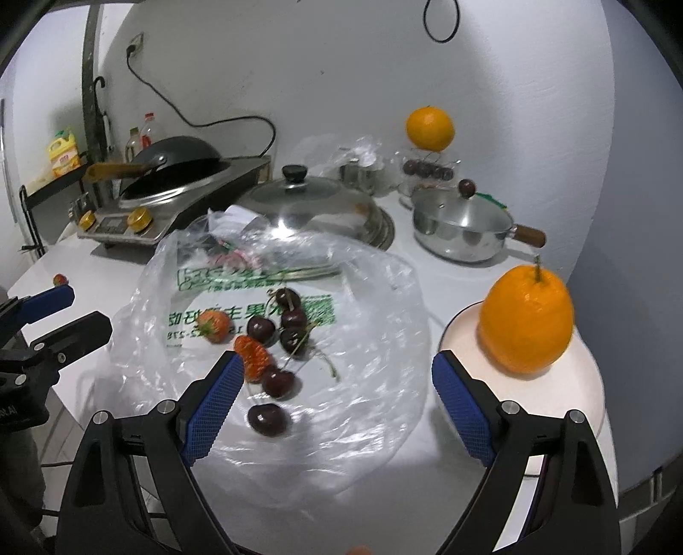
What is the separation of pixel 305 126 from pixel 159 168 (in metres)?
0.376

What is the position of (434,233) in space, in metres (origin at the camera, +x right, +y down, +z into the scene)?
(0.136, -0.063, 0.351)

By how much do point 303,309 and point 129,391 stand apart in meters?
0.211

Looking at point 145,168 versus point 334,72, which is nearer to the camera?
point 145,168

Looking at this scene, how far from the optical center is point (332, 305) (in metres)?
0.290

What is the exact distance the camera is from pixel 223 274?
0.312 m

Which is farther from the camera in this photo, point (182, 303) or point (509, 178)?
point (509, 178)

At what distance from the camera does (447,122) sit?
397mm

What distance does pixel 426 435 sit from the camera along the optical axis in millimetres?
170

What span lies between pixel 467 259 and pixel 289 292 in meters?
0.251

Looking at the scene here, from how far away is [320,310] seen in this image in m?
0.284

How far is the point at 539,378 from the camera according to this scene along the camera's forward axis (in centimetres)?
18.5

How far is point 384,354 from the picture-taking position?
19.3cm

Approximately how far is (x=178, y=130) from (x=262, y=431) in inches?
35.82

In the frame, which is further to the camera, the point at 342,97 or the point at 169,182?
the point at 342,97

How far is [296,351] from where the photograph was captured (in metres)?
0.221

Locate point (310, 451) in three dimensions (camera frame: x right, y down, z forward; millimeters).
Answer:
(-19, 124, 159)

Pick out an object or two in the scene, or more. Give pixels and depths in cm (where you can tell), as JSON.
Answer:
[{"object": "plate", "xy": [572, 384]}, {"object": "polished metal saucepan", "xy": [463, 229], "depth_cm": 31.7}, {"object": "domed steel lid", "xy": [316, 205], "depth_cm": 37.0}, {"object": "gentle cherry", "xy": [267, 419], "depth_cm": 16.0}, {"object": "orange", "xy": [527, 327], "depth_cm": 15.7}]
